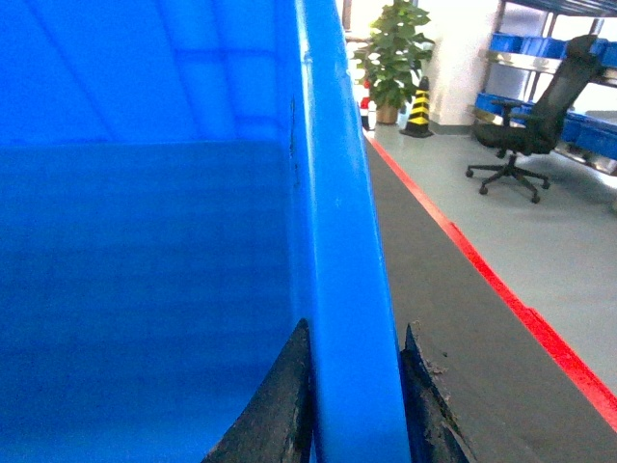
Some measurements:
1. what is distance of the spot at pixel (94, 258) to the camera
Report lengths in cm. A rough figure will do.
About 25 cm.
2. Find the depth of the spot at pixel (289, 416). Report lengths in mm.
About 69 mm.
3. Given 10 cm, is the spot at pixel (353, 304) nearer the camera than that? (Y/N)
Y.
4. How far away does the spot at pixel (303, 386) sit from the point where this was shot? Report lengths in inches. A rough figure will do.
About 3 in.
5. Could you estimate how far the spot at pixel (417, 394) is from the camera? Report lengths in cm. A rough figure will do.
About 8 cm.
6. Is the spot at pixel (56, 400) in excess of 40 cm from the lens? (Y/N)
N.
